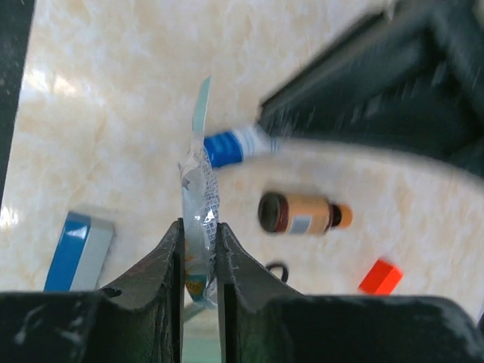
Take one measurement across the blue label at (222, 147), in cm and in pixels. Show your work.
True span ≈ 2.9 cm
Edge pixels: (218, 134), (228, 164)
Span in pixels = √((228 − 218)² + (164 − 134)²) = 32 px
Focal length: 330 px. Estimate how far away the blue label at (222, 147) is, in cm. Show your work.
Depth = focal length × true span / span in pixels = 330 × 2.9 / 32 = 29.9 cm
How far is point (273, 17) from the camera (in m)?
0.321
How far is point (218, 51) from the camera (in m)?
0.308
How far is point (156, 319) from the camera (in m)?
0.051
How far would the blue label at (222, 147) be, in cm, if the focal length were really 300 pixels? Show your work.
Depth = focal length × true span / span in pixels = 300 × 2.9 / 32 = 27.2 cm
